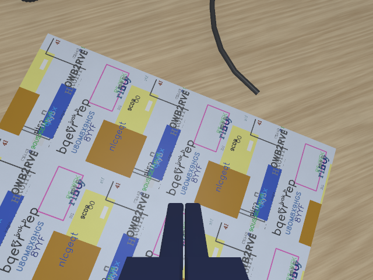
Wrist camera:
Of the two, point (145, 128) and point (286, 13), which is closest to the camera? point (145, 128)
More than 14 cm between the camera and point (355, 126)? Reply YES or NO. YES
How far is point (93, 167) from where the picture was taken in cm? 25.7 cm
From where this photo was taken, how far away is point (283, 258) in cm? 26.3 cm
